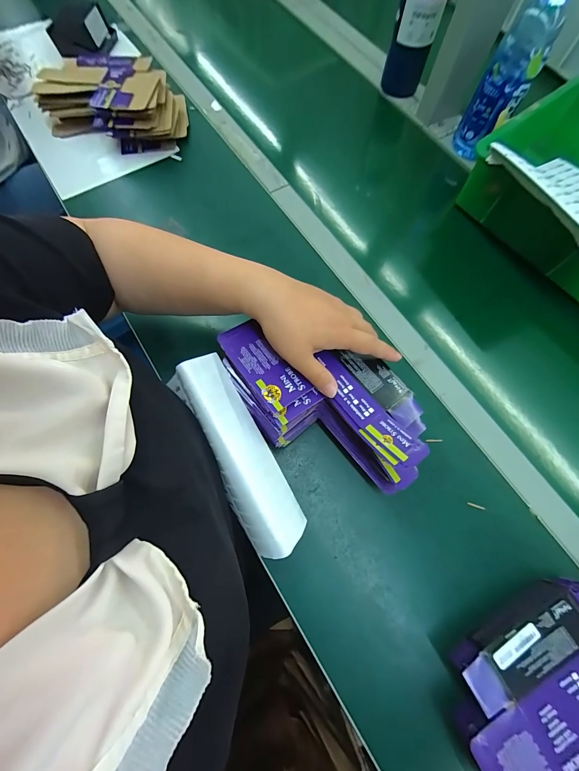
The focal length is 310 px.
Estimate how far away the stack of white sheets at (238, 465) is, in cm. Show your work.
Edges: (187, 360), (290, 555)
Physical size ≈ 23.0 cm
Apparent size = √((290 - 187)² + (555 - 360)²) = 221 px
Distance = focal length × physical size / apparent size = 310 × 23.0 / 221 = 32.3 cm
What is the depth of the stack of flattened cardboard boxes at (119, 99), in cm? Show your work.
Edges: (36, 102), (186, 102)
Physical size ≈ 26.1 cm
Apparent size = 186 - 36 = 150 px
Distance = focal length × physical size / apparent size = 310 × 26.1 / 150 = 53.9 cm
